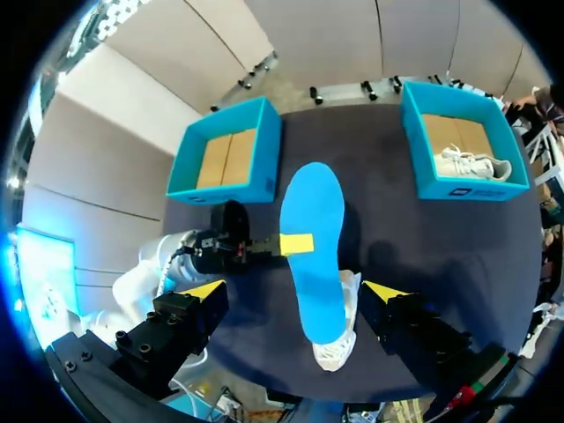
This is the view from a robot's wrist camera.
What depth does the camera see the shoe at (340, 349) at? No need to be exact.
32 cm
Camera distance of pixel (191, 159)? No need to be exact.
63 cm
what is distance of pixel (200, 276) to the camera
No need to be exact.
26 cm
